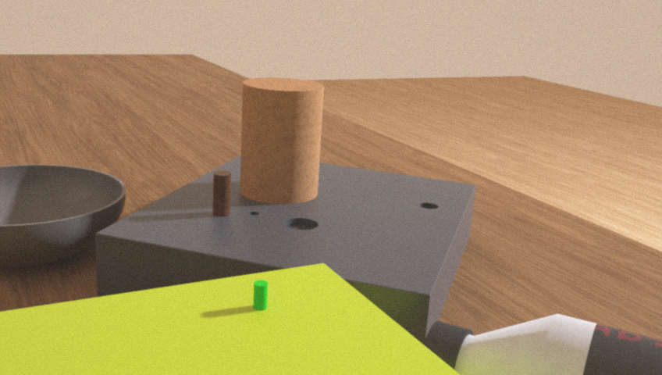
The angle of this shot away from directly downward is 73 degrees.
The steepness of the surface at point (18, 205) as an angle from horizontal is 41 degrees.
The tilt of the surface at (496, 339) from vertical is 58 degrees.
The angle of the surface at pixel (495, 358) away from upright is 42 degrees.
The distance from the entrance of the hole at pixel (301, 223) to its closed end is 0.2 in.
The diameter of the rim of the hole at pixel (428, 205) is 0.5 in.
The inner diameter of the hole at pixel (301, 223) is 0.7 in.
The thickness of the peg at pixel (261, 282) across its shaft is 0.2 in.
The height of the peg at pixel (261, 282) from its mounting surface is 0.4 in.
